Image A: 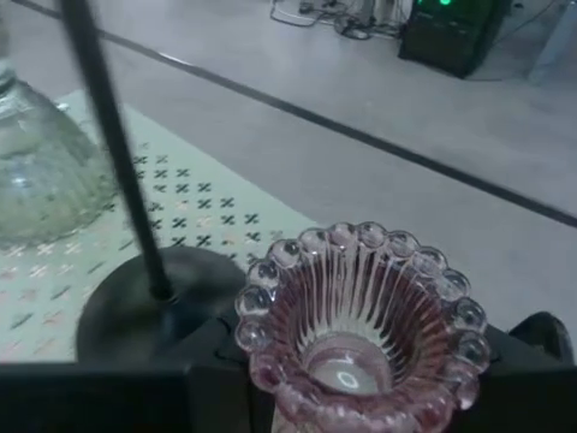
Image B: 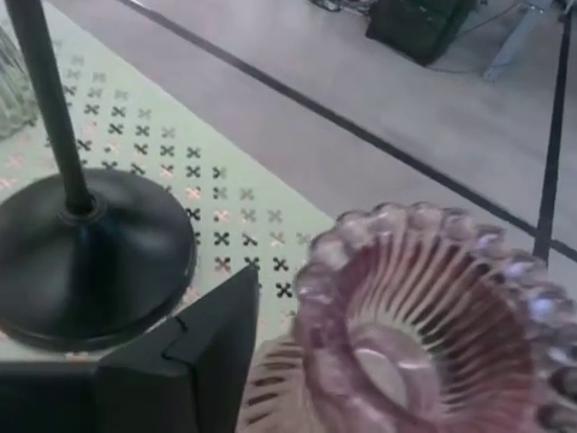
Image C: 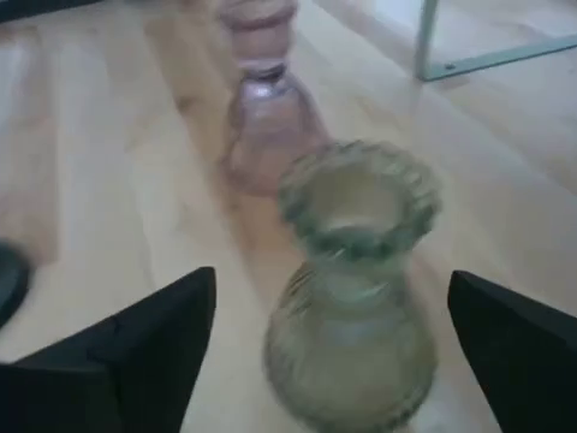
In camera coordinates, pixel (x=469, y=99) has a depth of 1 foot.
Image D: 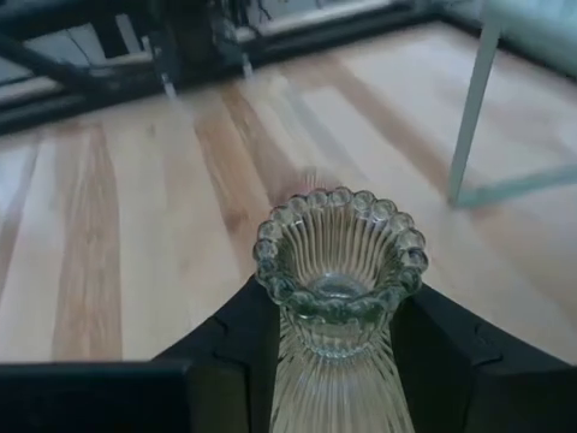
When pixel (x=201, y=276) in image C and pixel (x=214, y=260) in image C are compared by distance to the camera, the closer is pixel (x=201, y=276) in image C.
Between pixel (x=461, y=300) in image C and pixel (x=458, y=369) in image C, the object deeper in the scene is pixel (x=458, y=369) in image C.
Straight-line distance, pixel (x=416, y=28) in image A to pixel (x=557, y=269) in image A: 3 feet.
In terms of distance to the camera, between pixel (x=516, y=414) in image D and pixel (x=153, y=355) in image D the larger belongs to pixel (x=153, y=355) in image D.
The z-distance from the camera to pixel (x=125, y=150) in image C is 1 foot.
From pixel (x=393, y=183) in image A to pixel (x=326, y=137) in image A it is 1 foot.
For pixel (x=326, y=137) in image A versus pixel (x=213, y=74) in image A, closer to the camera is pixel (x=326, y=137) in image A.
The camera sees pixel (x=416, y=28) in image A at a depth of 5 feet.
